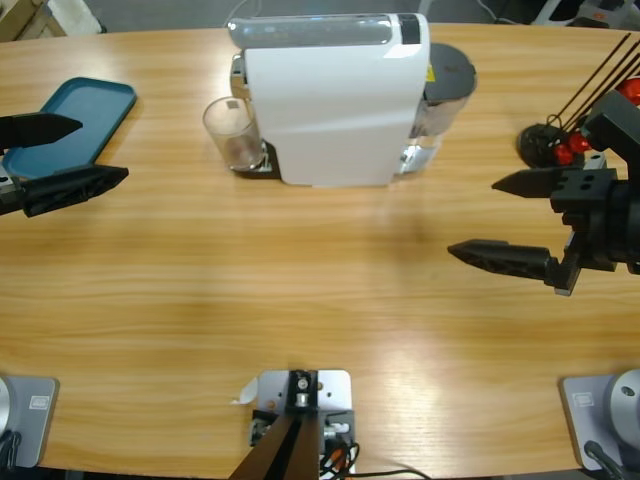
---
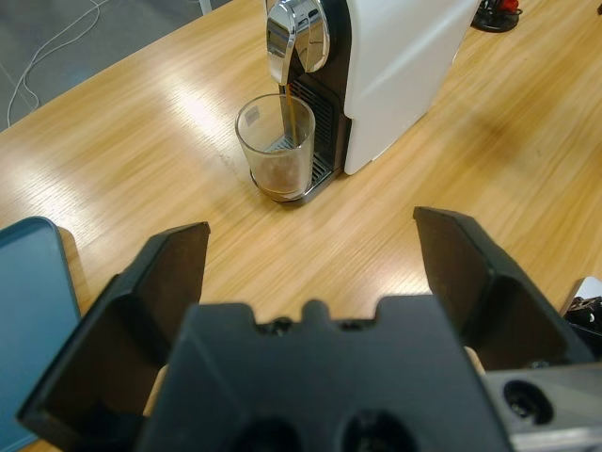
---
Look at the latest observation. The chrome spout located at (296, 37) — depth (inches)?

8 inches.

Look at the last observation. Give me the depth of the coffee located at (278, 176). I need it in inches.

11 inches.

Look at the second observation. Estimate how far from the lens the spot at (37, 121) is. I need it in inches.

16 inches.

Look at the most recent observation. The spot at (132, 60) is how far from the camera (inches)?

17 inches.

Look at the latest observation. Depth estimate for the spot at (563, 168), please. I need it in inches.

14 inches.

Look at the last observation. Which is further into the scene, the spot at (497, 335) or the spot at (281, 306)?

The spot at (281, 306).

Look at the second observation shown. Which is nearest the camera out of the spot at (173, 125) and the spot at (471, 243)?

The spot at (471, 243).

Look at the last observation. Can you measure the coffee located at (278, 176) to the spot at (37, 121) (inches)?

16 inches.

